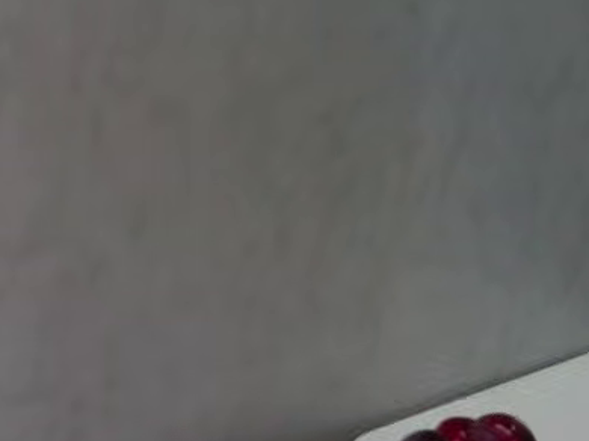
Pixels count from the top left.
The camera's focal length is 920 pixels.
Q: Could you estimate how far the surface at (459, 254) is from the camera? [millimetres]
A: 661 mm
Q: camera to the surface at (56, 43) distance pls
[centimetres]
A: 43.2 cm
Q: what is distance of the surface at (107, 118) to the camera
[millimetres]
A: 461 mm
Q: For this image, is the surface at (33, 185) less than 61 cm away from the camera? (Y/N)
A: Y
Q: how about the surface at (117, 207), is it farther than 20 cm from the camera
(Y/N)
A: Y
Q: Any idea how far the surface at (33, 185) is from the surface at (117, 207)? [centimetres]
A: 5.0 cm
